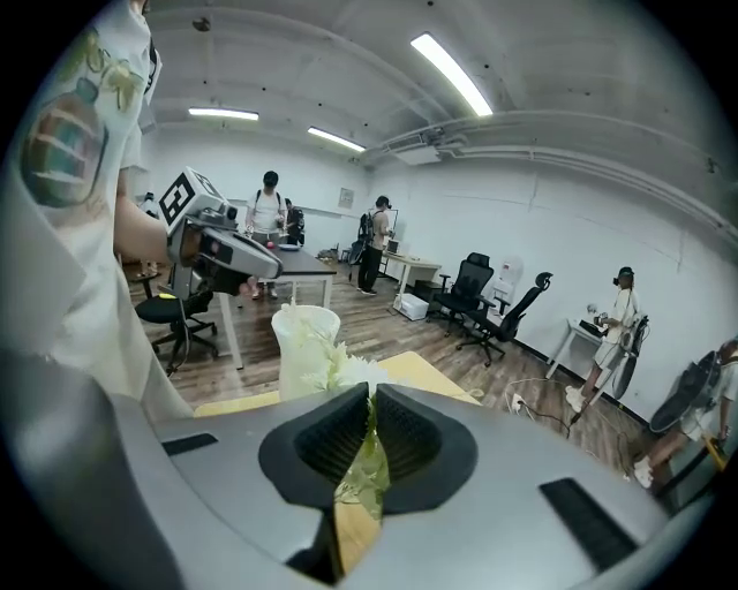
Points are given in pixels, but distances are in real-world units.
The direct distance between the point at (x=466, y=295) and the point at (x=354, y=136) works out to 4.70 m.
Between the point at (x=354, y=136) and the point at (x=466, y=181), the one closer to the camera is the point at (x=466, y=181).
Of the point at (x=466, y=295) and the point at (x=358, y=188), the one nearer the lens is the point at (x=466, y=295).
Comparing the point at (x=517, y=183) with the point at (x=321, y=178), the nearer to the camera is the point at (x=517, y=183).
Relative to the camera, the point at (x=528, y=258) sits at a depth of 2.37 m.
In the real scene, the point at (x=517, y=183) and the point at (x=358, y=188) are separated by 4.70 m, point to point.
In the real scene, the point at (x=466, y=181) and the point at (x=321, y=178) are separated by 4.07 m, point to point.
